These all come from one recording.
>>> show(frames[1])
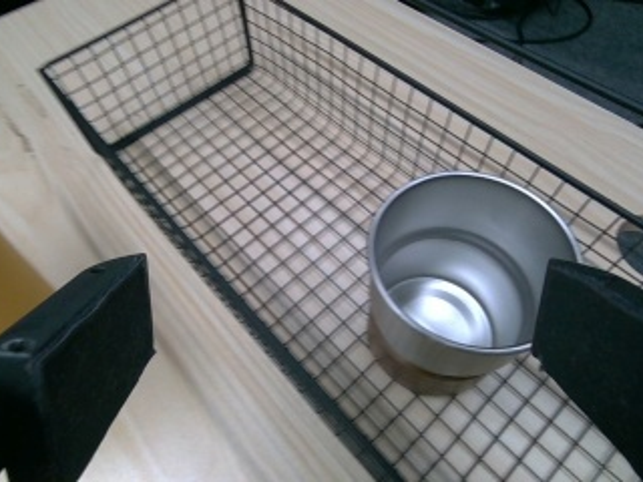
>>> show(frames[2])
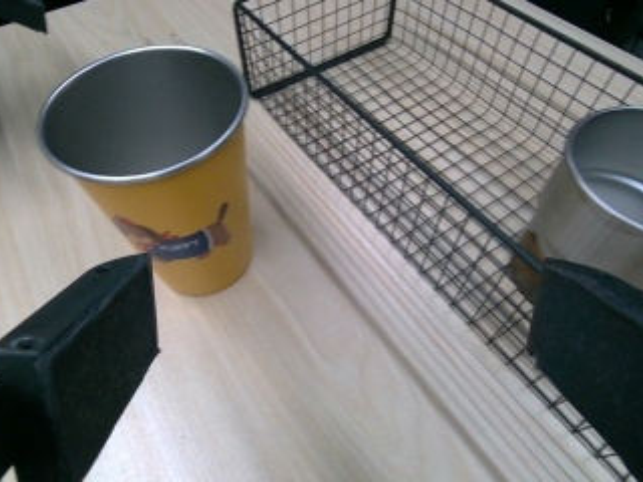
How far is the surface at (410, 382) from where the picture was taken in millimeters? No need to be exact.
223 mm
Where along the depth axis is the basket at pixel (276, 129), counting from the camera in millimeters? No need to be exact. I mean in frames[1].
323 mm
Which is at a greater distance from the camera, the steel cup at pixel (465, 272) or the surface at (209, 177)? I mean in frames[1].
the surface at (209, 177)
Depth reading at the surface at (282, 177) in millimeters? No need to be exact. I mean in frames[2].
304 mm
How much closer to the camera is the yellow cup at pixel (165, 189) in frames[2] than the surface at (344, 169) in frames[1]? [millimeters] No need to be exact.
136 mm
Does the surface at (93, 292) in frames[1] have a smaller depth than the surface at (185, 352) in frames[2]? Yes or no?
yes
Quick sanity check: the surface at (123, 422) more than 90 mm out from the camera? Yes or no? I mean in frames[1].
yes
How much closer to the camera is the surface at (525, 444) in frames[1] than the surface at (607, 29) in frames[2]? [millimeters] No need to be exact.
1212 mm
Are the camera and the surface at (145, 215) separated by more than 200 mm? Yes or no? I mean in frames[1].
yes
